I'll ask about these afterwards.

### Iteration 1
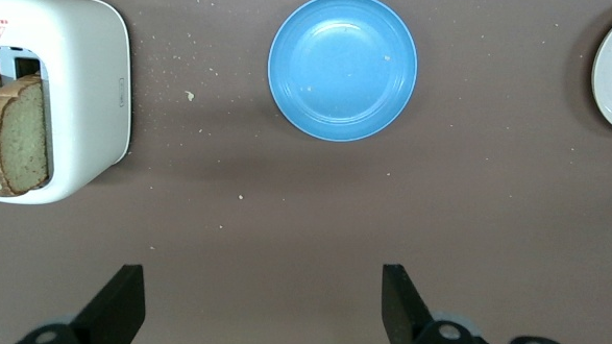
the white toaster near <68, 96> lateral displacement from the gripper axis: left by 22 cm

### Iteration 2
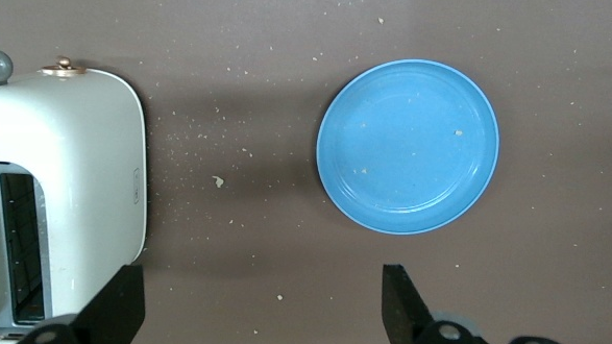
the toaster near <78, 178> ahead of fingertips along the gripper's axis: 14 cm
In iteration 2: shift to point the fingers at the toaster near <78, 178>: left by 15 cm, then up by 0 cm
